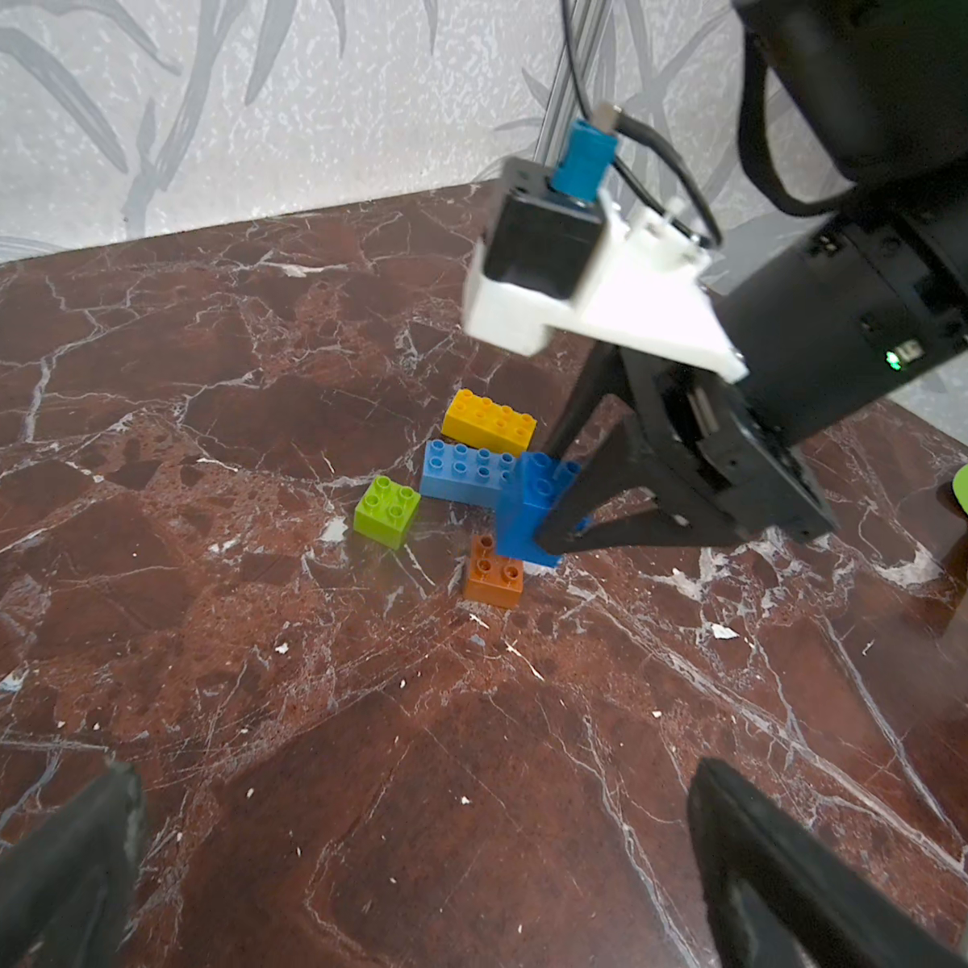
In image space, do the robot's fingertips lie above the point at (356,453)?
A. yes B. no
B.
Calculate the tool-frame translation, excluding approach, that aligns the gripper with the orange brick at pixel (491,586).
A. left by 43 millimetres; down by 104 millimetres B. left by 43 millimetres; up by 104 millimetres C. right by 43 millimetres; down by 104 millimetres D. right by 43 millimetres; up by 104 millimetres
C.
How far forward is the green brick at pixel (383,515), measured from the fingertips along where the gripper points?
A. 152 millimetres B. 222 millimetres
B.
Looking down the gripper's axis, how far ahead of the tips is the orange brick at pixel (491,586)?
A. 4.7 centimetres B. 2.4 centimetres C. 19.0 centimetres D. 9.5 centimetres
C.
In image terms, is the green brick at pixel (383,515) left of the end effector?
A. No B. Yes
B.
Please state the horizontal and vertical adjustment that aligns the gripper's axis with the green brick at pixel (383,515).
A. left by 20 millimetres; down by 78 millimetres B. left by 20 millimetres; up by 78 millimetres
A.
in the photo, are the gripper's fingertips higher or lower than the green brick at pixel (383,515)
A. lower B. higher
A.
